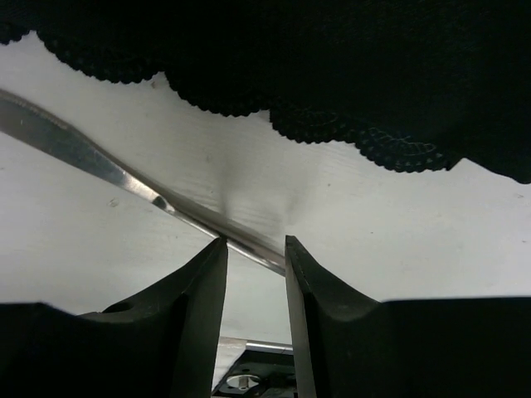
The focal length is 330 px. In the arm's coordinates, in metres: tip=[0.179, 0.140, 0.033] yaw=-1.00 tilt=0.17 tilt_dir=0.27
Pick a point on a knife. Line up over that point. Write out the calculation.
Knife: pixel (92, 158)
Where the gripper would land: (255, 227)
Offset right in the picture ≈ -0.061 m
Offset up in the picture ≈ 0.044 m
Picture right, in the arm's axes = (cos(yaw), sin(yaw)) = (cos(-1.00), sin(-1.00)) = (0.540, -0.841)
Picture up, in the arm's axes = (-sin(yaw), cos(yaw)) = (0.841, 0.540)
Move = offset right * picture right + offset up * picture up = -0.061 * (0.540, -0.841) + 0.044 * (0.841, 0.540) = (0.004, 0.075) m
Goal = tip + move = (0.179, 0.140) + (0.004, 0.075) = (0.183, 0.215) m
Distance to move = sqrt(0.004^2 + 0.075^2) = 0.075 m
Lined up before moving (within 0.02 m)? 0.075 >= 0.02, so no
